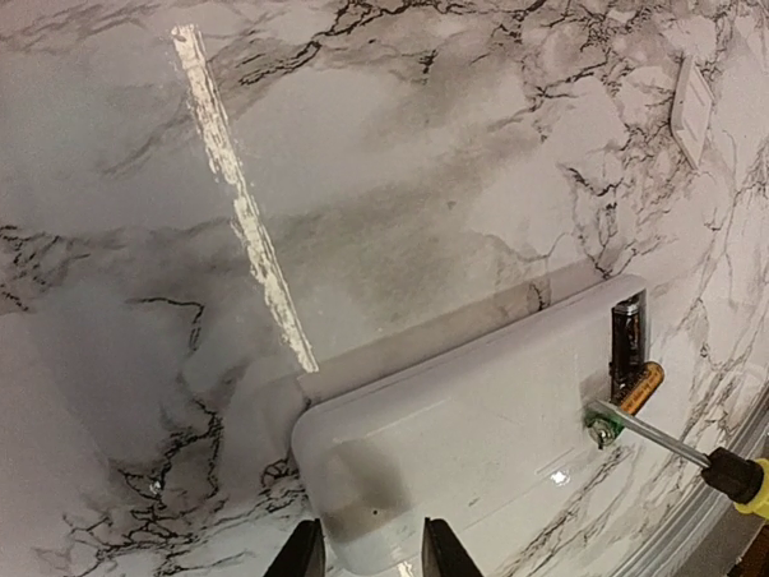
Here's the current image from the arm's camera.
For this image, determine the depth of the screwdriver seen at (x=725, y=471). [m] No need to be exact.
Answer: 0.10
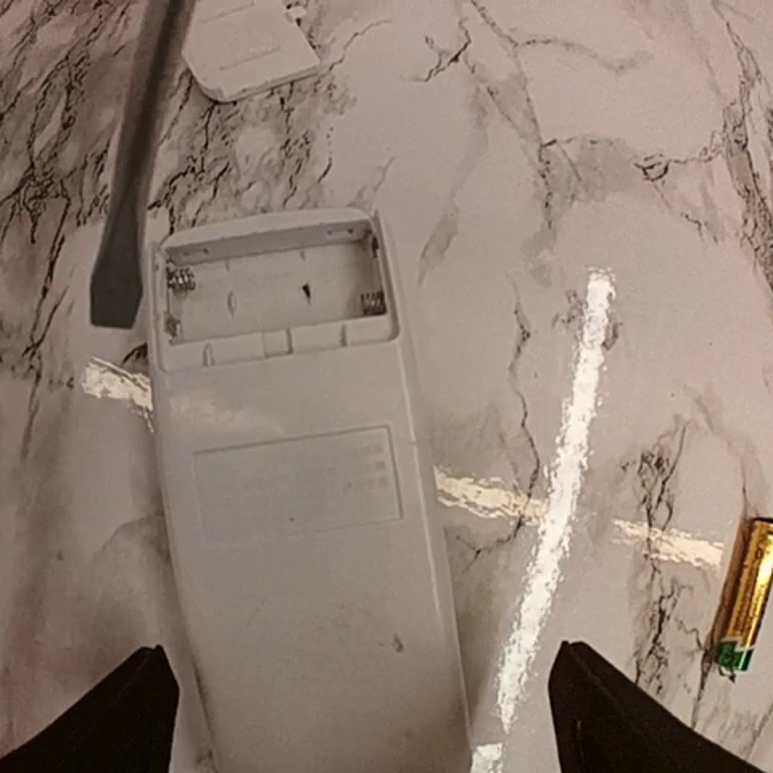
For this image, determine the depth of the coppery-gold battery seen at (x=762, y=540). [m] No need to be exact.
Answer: 0.12
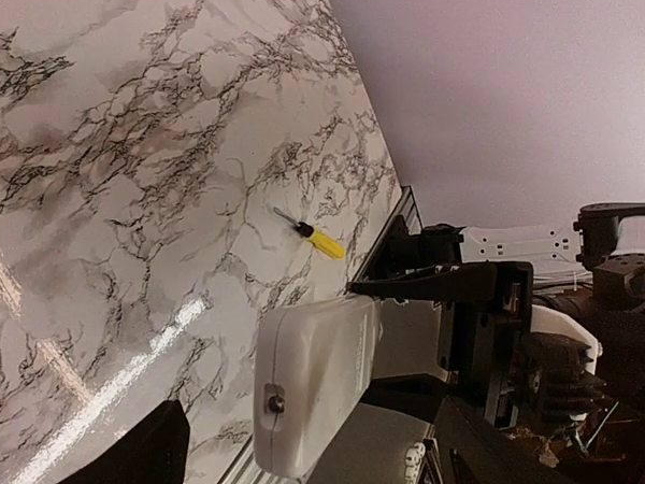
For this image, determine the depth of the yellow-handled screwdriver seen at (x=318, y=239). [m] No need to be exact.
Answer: 0.45
